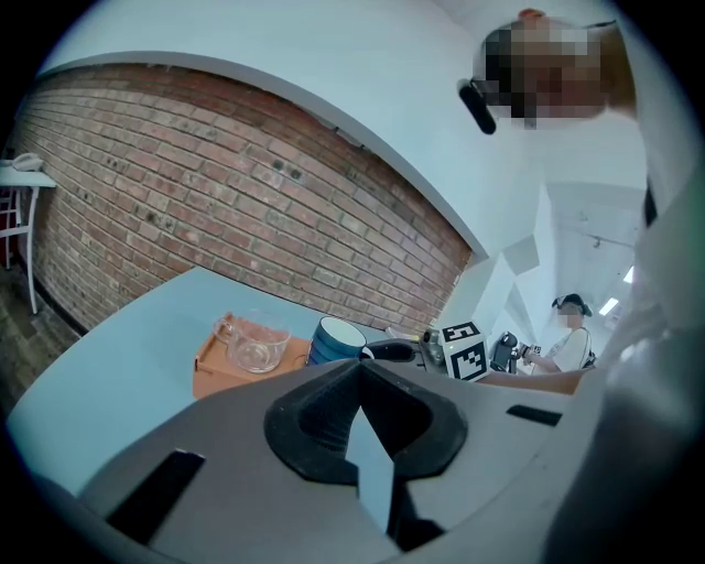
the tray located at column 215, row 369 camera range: 15 cm.
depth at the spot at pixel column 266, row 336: 25 cm.
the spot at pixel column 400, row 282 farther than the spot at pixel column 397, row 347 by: 52 cm.
